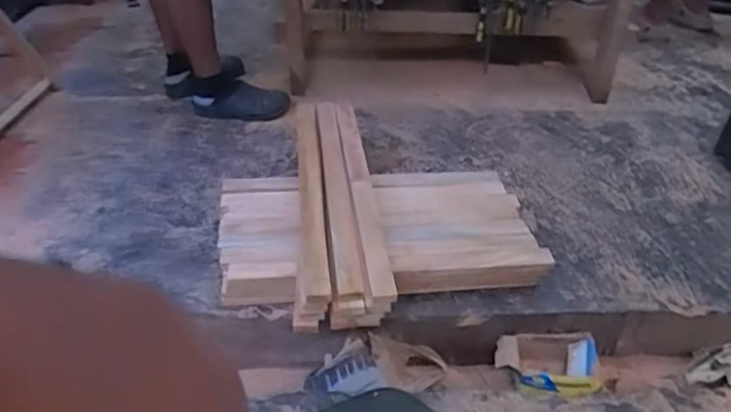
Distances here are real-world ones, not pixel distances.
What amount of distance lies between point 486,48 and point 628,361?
103.8 centimetres

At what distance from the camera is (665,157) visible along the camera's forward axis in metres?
1.589

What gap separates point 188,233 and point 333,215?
39.4 cm

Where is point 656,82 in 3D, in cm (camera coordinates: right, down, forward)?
(99.7, -42.3, 199.7)

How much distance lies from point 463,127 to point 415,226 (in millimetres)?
584

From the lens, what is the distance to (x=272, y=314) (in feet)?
3.617

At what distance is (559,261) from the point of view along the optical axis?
48.31 inches

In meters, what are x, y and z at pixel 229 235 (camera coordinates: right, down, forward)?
(-0.270, 0.058, 1.161)

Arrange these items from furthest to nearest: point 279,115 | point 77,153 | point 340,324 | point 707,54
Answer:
point 707,54
point 279,115
point 77,153
point 340,324

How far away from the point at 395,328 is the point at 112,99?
1186 mm

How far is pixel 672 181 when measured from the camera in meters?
1.495

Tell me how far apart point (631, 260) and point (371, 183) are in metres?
0.579

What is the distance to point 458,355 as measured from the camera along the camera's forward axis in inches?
45.59

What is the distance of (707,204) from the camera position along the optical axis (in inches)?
55.67

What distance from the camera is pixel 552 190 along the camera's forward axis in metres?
1.447

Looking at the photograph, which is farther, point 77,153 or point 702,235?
point 77,153

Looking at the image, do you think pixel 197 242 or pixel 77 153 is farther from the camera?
pixel 77 153

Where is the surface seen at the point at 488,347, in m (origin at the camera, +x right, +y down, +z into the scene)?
(0.243, 0.277, 1.145)

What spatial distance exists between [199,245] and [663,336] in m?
0.976

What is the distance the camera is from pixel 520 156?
1.565 meters

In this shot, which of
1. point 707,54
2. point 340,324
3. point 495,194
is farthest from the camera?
point 707,54

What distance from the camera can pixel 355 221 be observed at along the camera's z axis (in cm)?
106.4
